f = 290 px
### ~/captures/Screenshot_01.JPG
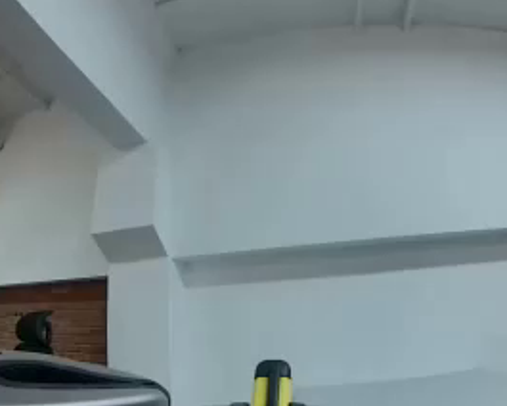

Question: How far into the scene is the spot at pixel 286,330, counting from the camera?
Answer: About 1.42 m.

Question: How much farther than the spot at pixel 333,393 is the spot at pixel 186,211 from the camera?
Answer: Roughly 0.41 m farther from the camera.

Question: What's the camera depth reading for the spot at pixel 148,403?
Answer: It's 0.11 m away.

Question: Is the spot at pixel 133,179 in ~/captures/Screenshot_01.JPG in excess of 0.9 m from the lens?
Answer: yes

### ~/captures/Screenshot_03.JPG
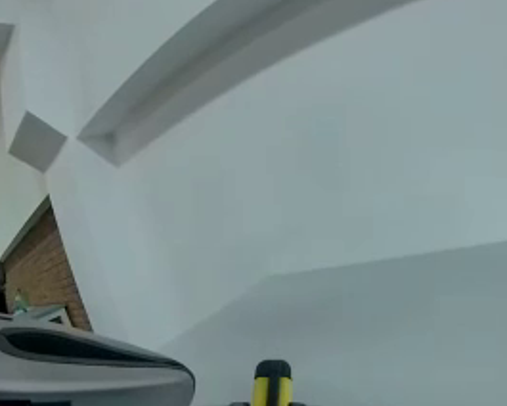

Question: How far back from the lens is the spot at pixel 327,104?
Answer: About 0.71 m from the camera.

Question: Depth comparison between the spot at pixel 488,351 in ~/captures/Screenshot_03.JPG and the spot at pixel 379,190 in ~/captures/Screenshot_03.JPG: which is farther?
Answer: That's the spot at pixel 379,190 in ~/captures/Screenshot_03.JPG.

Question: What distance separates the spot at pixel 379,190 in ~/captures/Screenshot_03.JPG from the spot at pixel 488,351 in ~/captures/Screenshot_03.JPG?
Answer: Best guess: 0.48 m.

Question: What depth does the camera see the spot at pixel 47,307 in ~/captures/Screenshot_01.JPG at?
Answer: 1.83 m from the camera.

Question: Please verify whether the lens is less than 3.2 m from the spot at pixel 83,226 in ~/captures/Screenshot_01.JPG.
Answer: yes

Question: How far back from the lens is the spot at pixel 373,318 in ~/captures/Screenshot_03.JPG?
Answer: 0.38 m or so.

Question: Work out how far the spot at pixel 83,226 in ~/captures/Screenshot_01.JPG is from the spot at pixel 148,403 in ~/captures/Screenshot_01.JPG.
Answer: The distance is about 2.05 m.

